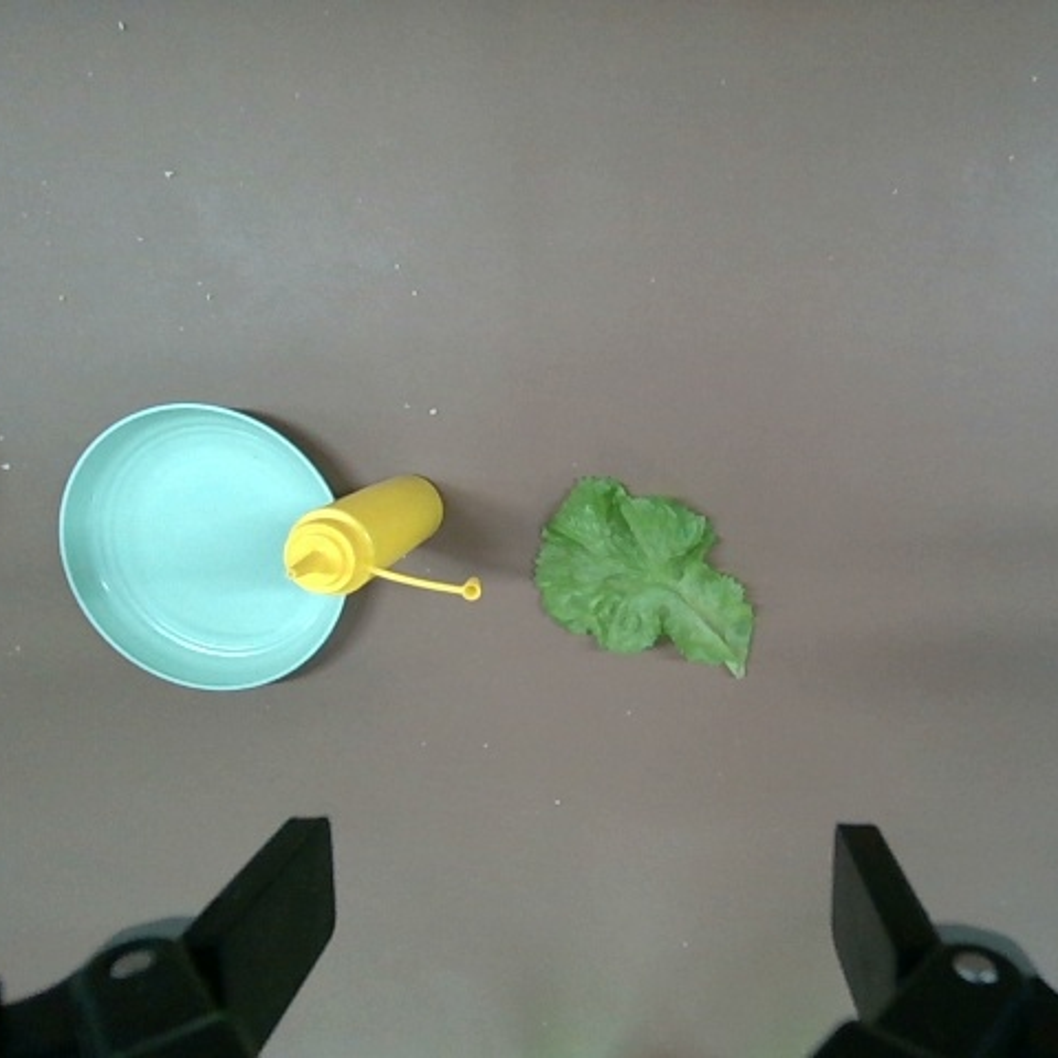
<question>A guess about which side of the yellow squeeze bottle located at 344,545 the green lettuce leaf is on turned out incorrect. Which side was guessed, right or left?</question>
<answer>left</answer>
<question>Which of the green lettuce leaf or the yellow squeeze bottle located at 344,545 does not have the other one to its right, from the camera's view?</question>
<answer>the green lettuce leaf</answer>
